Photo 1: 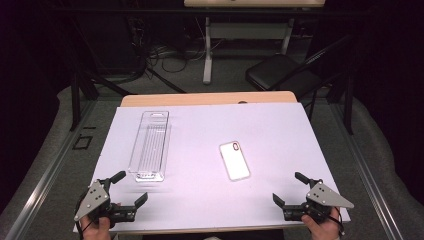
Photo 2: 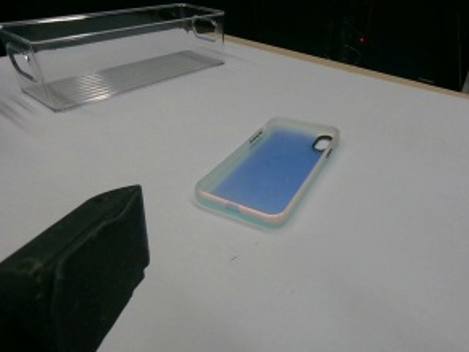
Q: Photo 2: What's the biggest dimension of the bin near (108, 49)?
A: Somewhere around 26.2 centimeters.
